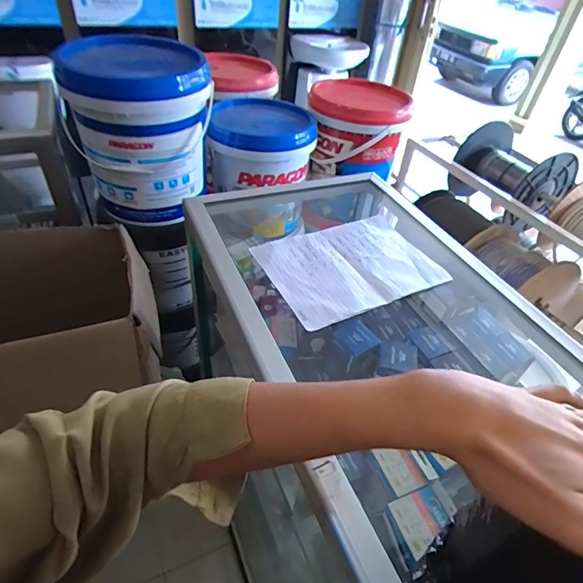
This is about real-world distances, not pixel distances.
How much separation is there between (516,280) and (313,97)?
0.803 meters

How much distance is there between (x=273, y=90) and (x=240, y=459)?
1312mm

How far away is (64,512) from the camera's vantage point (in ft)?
0.712

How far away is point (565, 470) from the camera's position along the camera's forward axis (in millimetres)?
173

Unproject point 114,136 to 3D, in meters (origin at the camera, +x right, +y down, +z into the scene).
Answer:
(-0.363, -0.317, 0.808)

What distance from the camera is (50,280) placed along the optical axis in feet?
3.052

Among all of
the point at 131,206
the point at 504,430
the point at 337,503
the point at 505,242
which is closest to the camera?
the point at 504,430

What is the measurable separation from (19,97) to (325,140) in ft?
2.963

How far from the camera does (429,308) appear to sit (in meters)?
0.615

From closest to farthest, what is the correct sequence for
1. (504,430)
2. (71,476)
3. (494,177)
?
(504,430), (71,476), (494,177)

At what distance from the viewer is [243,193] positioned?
0.722 m

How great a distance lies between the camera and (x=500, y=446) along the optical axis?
17.6 centimetres

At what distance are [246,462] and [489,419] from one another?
0.438ft

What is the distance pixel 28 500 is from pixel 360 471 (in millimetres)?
399

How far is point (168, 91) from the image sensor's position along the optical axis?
778 millimetres

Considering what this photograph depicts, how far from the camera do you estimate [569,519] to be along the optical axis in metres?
0.163

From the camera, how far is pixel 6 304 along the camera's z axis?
94.8 centimetres

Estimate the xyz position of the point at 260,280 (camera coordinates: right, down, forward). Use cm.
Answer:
(-6.4, -2.2, 81.4)

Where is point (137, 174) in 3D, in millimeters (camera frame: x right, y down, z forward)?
(-338, -255, 865)

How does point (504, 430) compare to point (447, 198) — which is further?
point (447, 198)

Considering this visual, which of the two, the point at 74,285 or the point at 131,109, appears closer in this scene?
the point at 131,109

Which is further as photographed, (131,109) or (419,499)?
(131,109)

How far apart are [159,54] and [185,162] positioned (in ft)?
0.870
